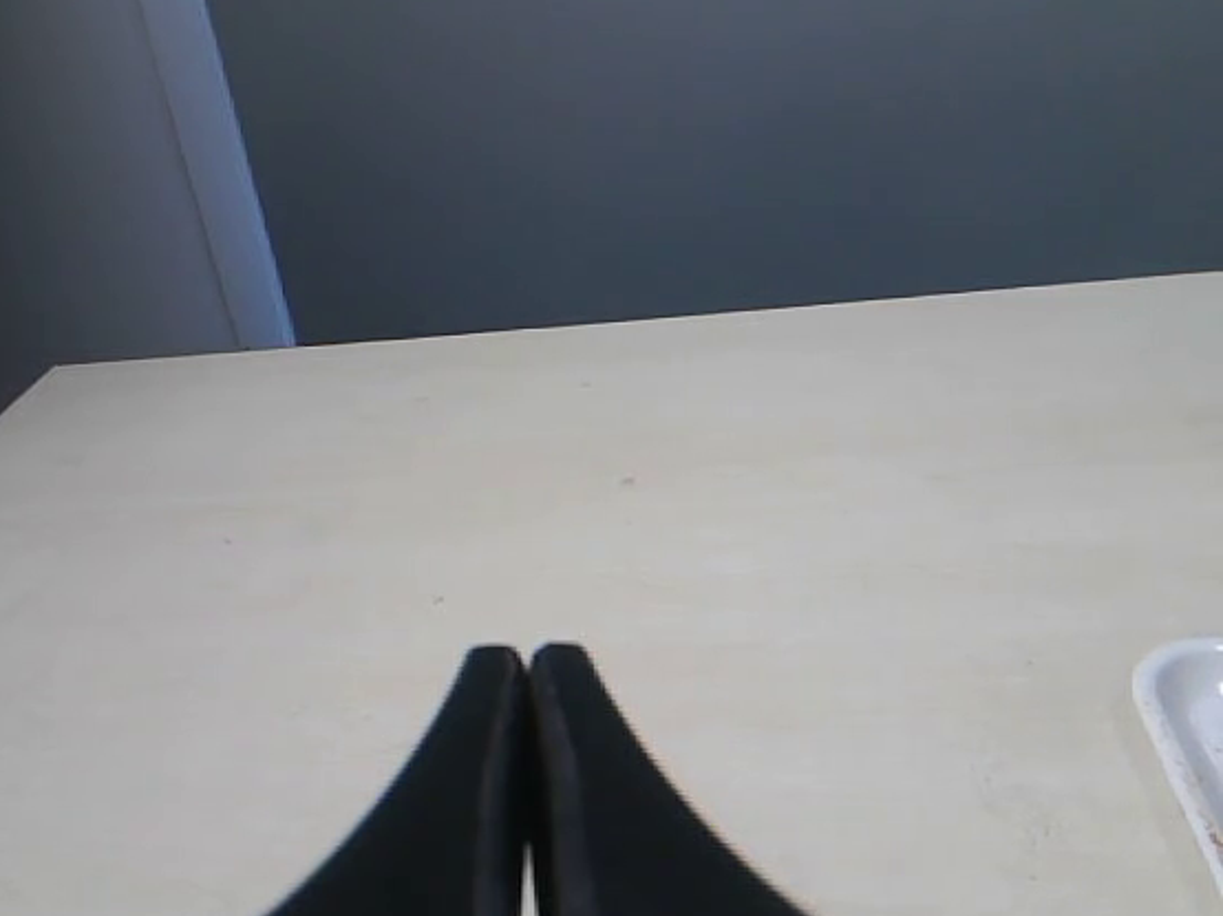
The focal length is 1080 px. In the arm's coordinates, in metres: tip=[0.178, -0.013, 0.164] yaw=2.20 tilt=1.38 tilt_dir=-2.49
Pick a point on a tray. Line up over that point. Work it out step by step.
Tray: pixel (1193, 731)
Spot straight below the gripper: below the picture
Offset right in the picture: about 0.200 m
Offset up in the picture: about 0.169 m
Picture right, in the arm's axes = (cos(yaw), sin(yaw)) = (cos(2.20), sin(2.20)) = (-0.589, 0.808)
Picture up, in the arm's axes = (-sin(yaw), cos(yaw)) = (-0.808, -0.589)
Move = offset right * picture right + offset up * picture up = 0.200 * (-0.589, 0.808) + 0.169 * (-0.808, -0.589) = (-0.254, 0.062) m
New position = tip + move = (0.178, -0.013) + (-0.254, 0.062) = (-0.076, 0.049) m
Distance to move = sqrt((-0.254)^2 + 0.062^2) = 0.261 m
Lined up before moving (within 0.02 m)? 0.261 >= 0.02, so no
